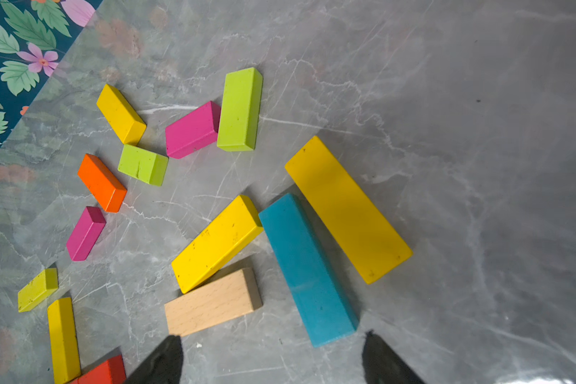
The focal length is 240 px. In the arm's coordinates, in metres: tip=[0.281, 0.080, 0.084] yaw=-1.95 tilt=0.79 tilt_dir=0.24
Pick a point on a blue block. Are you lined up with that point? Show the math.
Blue block: at (306, 269)
Spot straight below the gripper: (314, 315)
Gap right in the image ≈ -0.005 m
Gap up in the image ≈ 0.025 m
Image right, in the arm's axes = (cos(yaw), sin(yaw)) = (cos(-1.95), sin(-1.95)) = (-0.370, -0.929)
Image up, in the arm's axes = (-sin(yaw), cos(yaw)) = (0.929, -0.370)
Move = gap right × image right + gap up × image up = -0.005 × (-0.370, -0.929) + 0.025 × (0.929, -0.370) = (0.025, -0.005) m
Goal = tip + move = (0.281, 0.080) + (0.025, -0.005) = (0.306, 0.075) m
Length of the move = √(0.025² + (-0.005)²) = 0.025 m
Lined up (within 0.02 m)? 0.025 ≥ 0.02, so no
